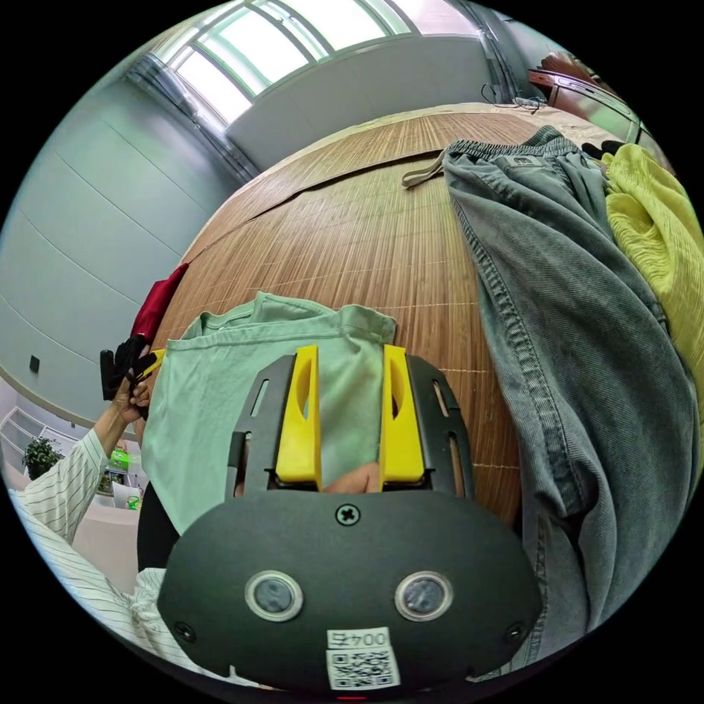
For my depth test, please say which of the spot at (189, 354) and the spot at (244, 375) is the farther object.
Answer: The more distant is the spot at (189, 354).
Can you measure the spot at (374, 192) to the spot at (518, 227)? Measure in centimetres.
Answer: Looks like 32.9 cm.
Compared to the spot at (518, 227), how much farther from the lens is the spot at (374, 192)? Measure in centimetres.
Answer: I'd say 23.4 cm.
